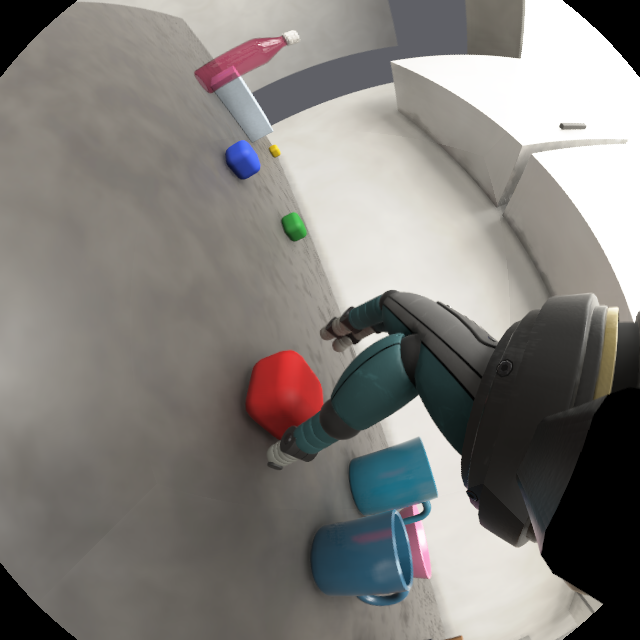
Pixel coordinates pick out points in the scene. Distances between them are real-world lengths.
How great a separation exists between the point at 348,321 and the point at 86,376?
0.454 feet

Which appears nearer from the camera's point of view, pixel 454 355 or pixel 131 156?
pixel 454 355

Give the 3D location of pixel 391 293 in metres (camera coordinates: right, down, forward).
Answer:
(0.036, -0.013, 0.118)

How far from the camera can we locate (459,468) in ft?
1.930

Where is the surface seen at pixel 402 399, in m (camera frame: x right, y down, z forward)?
(0.028, 0.027, 0.075)

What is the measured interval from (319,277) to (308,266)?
10.3 cm

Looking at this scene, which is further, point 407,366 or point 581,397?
point 407,366

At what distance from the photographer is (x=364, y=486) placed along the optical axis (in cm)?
22.6

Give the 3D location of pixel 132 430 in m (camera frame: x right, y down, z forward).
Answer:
(-0.070, 0.041, 0.064)

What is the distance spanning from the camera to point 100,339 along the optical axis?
65 millimetres

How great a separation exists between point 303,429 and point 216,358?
0.070 metres

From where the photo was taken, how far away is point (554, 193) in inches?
15.30

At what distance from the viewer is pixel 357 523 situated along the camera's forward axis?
0.416 feet

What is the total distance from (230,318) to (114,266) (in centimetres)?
9.4

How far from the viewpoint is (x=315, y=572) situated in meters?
0.097

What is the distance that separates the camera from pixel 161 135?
136mm

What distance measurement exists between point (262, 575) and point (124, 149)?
26.3cm

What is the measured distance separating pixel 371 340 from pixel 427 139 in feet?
3.386

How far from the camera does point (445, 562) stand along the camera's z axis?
48.4cm

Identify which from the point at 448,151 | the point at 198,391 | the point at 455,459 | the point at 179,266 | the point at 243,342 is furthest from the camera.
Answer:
the point at 448,151

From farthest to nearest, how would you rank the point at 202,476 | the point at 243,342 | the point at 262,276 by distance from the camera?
the point at 262,276 > the point at 243,342 > the point at 202,476

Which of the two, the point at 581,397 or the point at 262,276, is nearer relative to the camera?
the point at 581,397

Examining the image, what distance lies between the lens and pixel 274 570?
0.080 m
